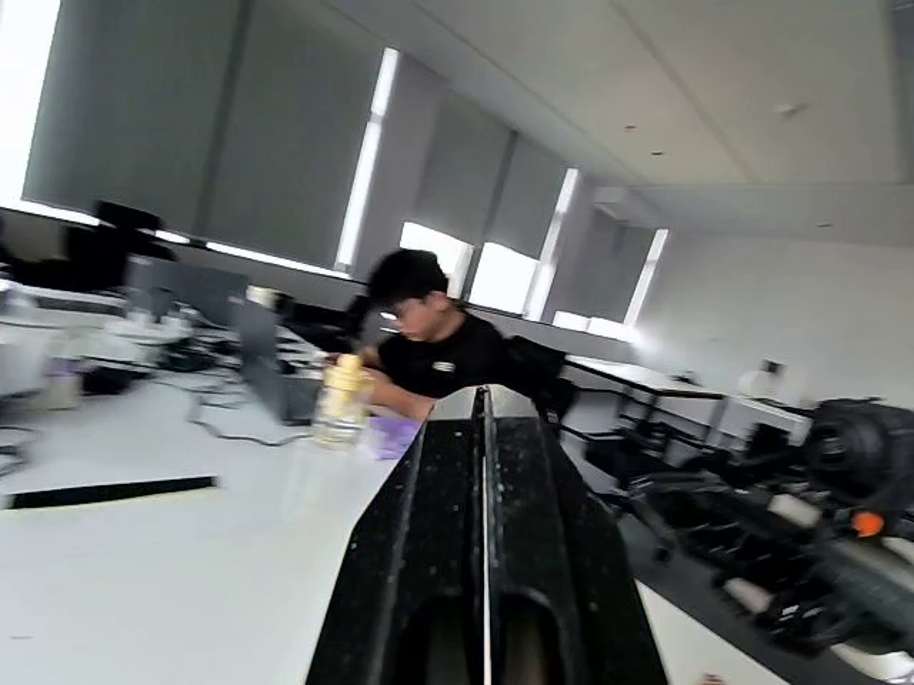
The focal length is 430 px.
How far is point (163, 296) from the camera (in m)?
1.27
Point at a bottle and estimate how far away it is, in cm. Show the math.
Position in the image: (347, 388)
Edge pixels: (336, 446), (349, 354)
Apparent size = sqrt((349 - 336)^2 + (446 - 354)^2) = 93 px
Actual size: about 18.5 cm
Depth = focal length * actual size / apparent size = 430 * 18.5 / 93 = 85.5 cm
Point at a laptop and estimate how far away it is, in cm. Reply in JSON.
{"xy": [160, 284], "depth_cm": 127.2}
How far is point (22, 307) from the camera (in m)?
1.19
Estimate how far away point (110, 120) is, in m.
2.19
